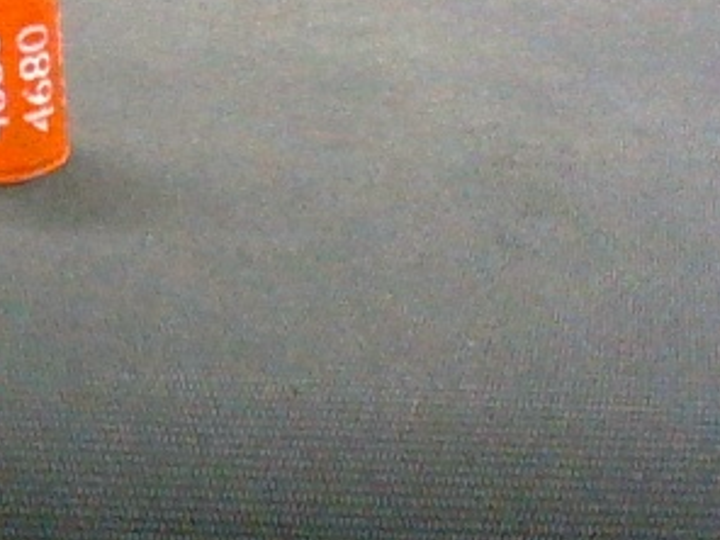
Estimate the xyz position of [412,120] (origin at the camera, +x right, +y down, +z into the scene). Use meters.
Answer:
(0.020, -0.060, 0.406)

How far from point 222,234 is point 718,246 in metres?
0.154

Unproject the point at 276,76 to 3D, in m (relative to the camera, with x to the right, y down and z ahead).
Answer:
(-0.039, -0.087, 0.444)

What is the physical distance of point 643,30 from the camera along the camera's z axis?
1.875 ft

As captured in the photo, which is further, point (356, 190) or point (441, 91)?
point (441, 91)

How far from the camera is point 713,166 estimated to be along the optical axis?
0.385 m

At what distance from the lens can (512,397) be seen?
0.807 ft

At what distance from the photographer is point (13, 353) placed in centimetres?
23.5

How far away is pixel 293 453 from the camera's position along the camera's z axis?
0.746 feet

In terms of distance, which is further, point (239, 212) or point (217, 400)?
point (239, 212)

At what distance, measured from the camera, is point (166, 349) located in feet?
0.798

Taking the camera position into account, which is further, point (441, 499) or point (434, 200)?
point (434, 200)

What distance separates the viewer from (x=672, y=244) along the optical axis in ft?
1.050

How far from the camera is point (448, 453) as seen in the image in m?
0.233

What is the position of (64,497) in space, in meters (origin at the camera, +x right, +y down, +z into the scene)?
(-0.067, 0.052, 0.212)

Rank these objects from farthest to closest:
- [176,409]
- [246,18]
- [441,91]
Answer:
[246,18] > [441,91] > [176,409]

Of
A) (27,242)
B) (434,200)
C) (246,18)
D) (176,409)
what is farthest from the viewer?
(246,18)

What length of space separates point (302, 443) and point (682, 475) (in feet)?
0.294

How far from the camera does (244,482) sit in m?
0.223

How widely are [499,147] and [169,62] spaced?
16.4 cm

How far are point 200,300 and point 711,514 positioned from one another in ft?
0.447

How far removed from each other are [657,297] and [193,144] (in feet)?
0.559

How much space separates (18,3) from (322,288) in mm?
129
